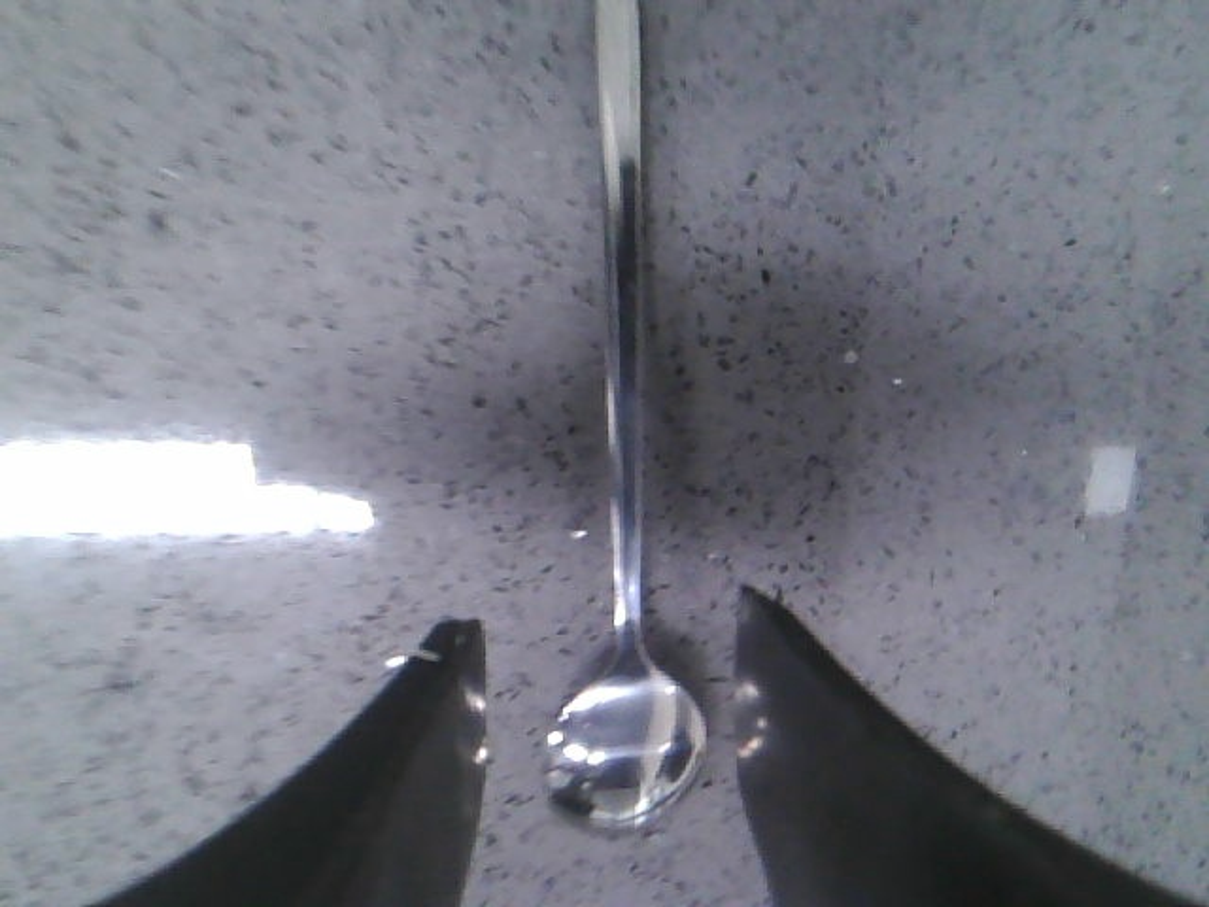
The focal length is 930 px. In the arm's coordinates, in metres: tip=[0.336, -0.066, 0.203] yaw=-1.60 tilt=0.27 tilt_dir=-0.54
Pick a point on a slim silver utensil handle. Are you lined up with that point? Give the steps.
Slim silver utensil handle: at (618, 65)
Going straight down, the gripper lands at: (564, 530)
Gap right in the image: about 0.013 m
Gap up in the image: about 0.096 m
Image right, in the arm's axes = (cos(yaw), sin(yaw)) = (cos(-1.60), sin(-1.60)) = (-0.029, -1.000)
Image up, in the arm's axes = (-sin(yaw), cos(yaw)) = (1.000, -0.029)
Move = gap right * image right + gap up * image up = 0.013 * (-0.029, -1.000) + 0.096 * (1.000, -0.029) = (0.096, -0.016) m
Target = tip + move = (0.336, -0.066) + (0.096, -0.016) = (0.432, -0.082) m
Length of the move = sqrt(0.096^2 + (-0.016)^2) = 0.097 m
Lined up (within 0.02 m)? 0.097 >= 0.02, so no
